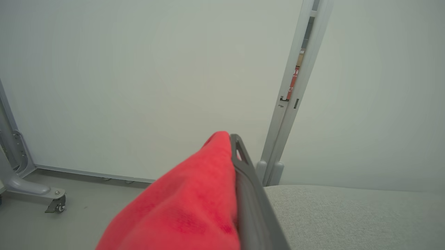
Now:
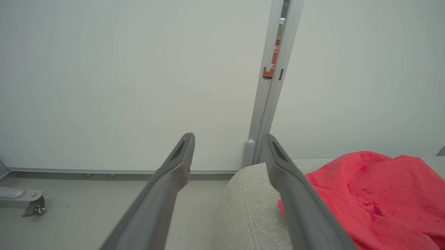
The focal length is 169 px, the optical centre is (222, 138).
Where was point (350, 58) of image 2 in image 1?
[362, 93]
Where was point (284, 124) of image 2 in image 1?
[296, 148]
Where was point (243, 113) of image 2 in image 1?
[258, 135]
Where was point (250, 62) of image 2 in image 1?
[268, 91]
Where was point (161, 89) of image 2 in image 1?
[186, 108]
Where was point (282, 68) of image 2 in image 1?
[297, 98]
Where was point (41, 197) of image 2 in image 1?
[64, 196]
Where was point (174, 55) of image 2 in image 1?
[201, 80]
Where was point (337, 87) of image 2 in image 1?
[348, 118]
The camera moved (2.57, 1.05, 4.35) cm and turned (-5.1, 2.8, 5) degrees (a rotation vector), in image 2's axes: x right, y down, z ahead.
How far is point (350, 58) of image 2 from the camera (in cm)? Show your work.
Same point in image 1: (362, 93)
Lens distortion: small
With the camera's turn undone = (362, 93) rotated by (5.1, -2.8, -5) degrees = (348, 67)
Shift in y = 67 - 58 = 9 px, too small to triangulate
Depth by eye ≈ 52.3 cm
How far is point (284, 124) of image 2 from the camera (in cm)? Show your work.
Same point in image 1: (296, 148)
Lens distortion: small
With the camera's turn undone = (296, 148) rotated by (5.1, -2.8, -5) degrees = (286, 127)
Shift in y = 127 - 124 = 3 px, too small to triangulate
Depth by eye ≈ 63.6 cm
